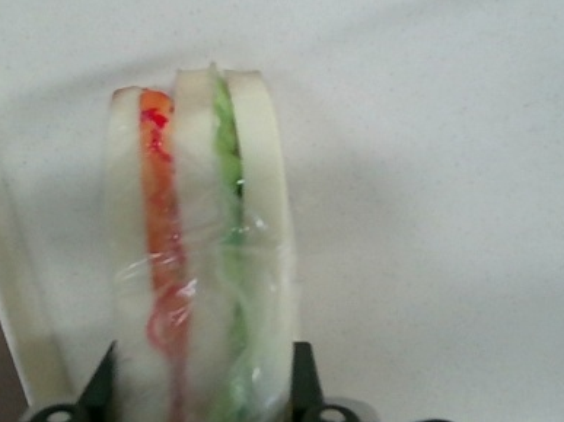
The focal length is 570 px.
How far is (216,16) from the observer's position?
0.176 m

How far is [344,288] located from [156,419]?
0.091 metres

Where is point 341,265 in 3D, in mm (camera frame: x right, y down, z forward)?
(20, 19, 198)

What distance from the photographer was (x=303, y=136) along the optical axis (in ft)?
0.611

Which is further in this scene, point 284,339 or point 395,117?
point 395,117

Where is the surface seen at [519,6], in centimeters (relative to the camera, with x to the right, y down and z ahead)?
(7.3, -6.3, 17.4)

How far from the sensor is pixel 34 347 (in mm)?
204

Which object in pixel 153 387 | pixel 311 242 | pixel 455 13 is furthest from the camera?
pixel 311 242

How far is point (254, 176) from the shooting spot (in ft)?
0.450

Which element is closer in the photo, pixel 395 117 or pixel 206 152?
pixel 206 152

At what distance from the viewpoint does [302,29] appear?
0.177 meters

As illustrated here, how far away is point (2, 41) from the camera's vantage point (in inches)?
7.01

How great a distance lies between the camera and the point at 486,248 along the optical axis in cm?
19.5

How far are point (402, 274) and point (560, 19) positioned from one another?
95 millimetres

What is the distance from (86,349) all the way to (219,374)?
0.099m

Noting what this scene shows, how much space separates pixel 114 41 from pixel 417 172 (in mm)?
108

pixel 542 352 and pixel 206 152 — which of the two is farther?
pixel 542 352

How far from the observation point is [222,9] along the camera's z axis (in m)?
0.176

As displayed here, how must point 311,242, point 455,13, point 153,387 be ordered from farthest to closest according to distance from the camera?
1. point 311,242
2. point 455,13
3. point 153,387

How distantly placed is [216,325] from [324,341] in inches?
3.32

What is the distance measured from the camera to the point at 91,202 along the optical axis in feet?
0.631

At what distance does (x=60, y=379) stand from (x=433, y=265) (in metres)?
0.142

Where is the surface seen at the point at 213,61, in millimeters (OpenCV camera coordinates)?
(-22, -48, 180)
